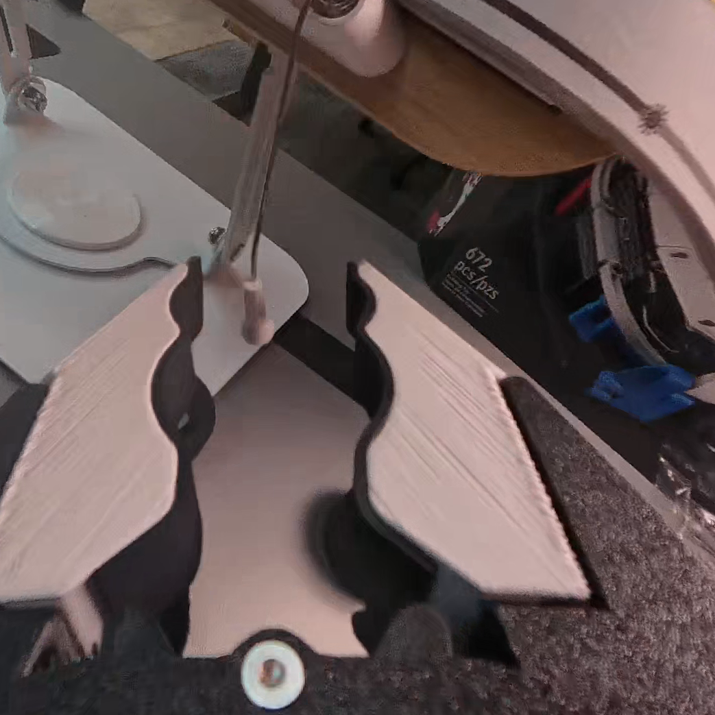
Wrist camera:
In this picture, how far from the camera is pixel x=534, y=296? Estimated at 35.0 cm.
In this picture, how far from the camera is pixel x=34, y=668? Estimated at 5.4 cm.
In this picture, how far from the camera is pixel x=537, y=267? Estimated at 34.0 cm.
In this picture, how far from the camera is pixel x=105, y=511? Estimated at 6.9 cm.
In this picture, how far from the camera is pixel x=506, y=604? Estimated at 6.7 cm.
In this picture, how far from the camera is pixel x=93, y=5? Estimated at 181.5 cm.
